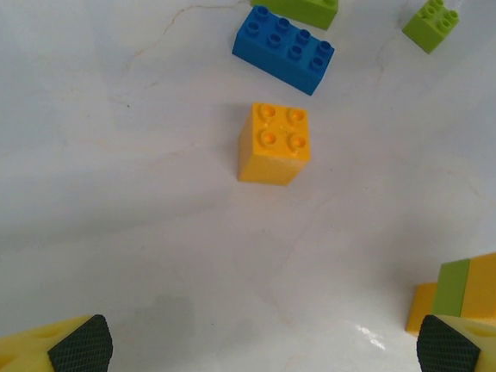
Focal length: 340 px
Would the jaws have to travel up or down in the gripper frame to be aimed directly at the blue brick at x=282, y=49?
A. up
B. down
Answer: A
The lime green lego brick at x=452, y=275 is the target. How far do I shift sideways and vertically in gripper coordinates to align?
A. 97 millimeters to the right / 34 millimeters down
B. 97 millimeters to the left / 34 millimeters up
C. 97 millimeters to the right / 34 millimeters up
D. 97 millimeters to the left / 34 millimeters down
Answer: A
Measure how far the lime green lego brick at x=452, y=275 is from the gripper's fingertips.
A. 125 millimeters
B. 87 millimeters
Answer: A
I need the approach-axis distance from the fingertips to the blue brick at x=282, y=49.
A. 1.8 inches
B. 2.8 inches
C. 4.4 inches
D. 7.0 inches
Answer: D
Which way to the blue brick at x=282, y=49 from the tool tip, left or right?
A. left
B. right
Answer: B
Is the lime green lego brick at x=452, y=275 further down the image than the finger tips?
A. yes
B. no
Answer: B
